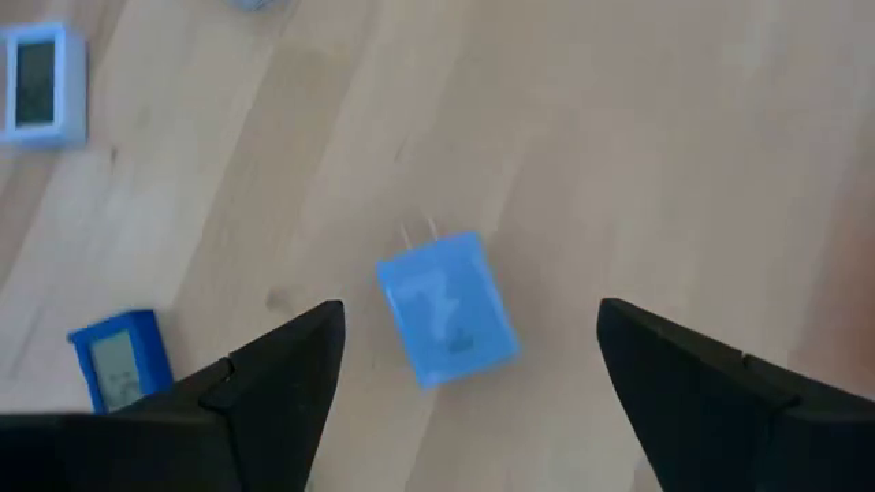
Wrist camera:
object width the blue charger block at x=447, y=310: 45 mm
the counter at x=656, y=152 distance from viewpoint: 208 mm
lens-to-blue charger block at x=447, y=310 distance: 186 mm
